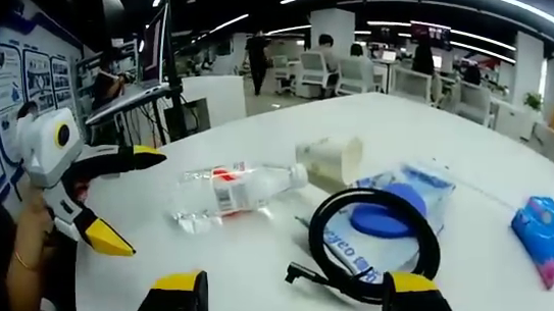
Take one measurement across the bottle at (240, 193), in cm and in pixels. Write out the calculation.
Actual size ~ 5.6 cm
Edges: (235, 164), (243, 210)
Size in pixels = sqrt((243 - 235)**2 + (210 - 164)**2) = 47 px
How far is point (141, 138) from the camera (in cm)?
141.6
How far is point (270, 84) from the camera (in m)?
4.669
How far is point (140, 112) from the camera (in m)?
1.322
